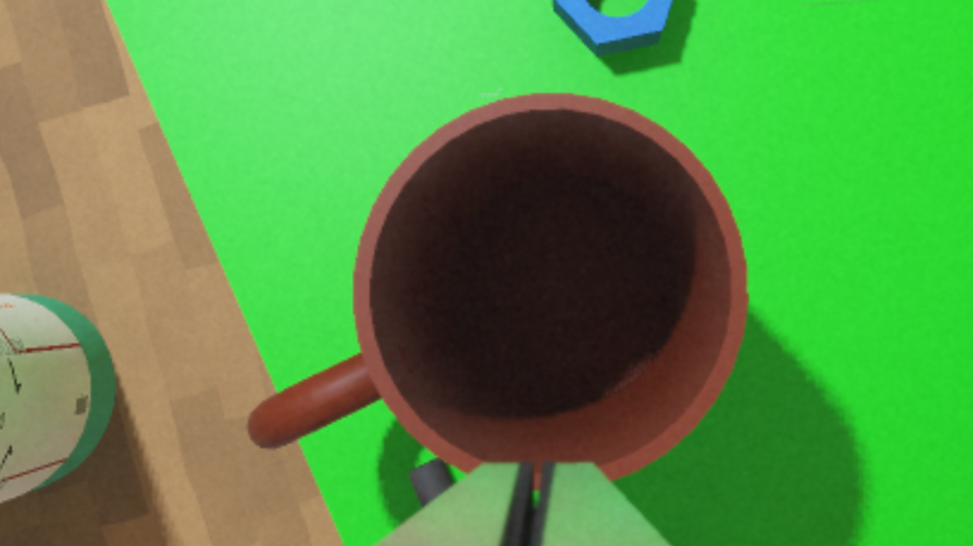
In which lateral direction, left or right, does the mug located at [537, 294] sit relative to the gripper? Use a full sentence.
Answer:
Relative to the end effector, the mug located at [537, 294] falls on the left.
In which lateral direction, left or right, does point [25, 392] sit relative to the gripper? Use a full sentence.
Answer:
Relative to the end effector, point [25, 392] falls on the left.
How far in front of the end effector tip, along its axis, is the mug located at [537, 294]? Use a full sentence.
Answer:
Ignoring sideways offset, the mug located at [537, 294] is ahead of the fingertips along the gripper's pointing direction by 0.173 m.
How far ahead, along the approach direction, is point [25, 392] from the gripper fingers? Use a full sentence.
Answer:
The gripper's remaining advance to be level with point [25, 392] is 0.122 m.
